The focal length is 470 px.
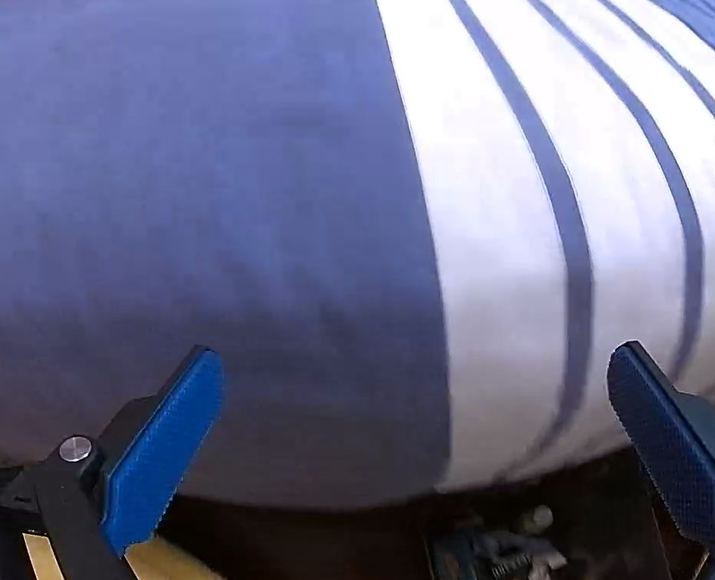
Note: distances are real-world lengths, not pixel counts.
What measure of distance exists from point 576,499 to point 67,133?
0.579 metres

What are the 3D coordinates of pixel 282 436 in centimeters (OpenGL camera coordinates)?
(-2.9, -5.6, -17.3)

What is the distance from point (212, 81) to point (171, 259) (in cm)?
9.1

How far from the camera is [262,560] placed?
17.94 inches

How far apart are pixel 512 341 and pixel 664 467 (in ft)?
0.265

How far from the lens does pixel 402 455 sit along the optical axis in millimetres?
188

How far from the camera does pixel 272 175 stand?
0.524 ft

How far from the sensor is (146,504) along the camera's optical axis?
7.5 centimetres

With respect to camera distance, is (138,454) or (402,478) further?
(402,478)

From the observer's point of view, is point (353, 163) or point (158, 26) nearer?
point (353, 163)

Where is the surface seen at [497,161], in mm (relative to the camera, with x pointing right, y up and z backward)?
(49, 45, -157)

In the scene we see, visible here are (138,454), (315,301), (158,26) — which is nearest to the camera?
(138,454)

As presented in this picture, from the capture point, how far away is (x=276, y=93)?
18.2 cm

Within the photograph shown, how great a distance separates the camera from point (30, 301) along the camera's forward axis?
14.7cm

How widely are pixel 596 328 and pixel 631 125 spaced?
86mm

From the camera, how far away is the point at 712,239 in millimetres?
146

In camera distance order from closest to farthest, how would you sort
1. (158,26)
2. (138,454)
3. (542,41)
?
(138,454)
(542,41)
(158,26)

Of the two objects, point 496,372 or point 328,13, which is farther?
point 328,13

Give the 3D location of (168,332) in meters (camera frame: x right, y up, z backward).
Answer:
(-0.063, -0.016, -0.149)

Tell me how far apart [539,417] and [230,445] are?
0.400ft

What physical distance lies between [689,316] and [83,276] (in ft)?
0.738

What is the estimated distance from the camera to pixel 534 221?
148 millimetres

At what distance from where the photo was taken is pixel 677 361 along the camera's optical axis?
163 millimetres
